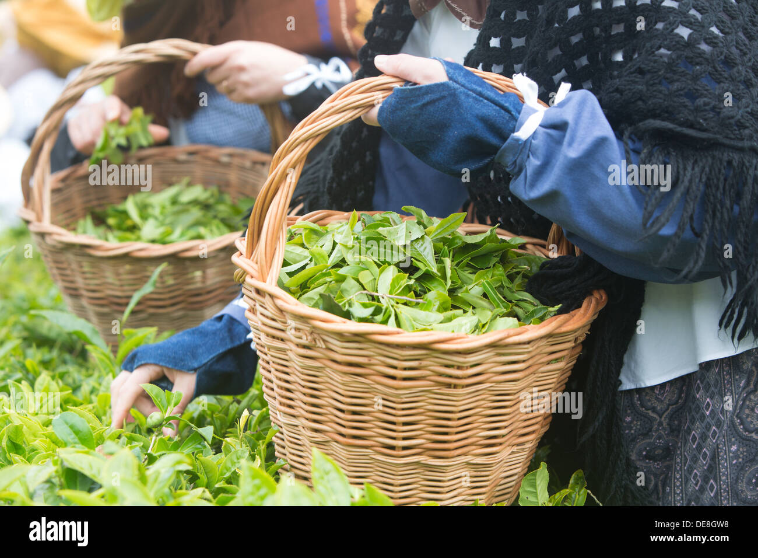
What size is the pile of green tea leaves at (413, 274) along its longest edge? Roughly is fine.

30 centimetres

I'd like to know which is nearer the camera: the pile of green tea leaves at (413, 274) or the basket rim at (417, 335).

The basket rim

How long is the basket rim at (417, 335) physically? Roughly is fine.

32 centimetres

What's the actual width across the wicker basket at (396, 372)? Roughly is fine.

40 centimetres

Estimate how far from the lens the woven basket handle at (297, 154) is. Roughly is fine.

103 centimetres

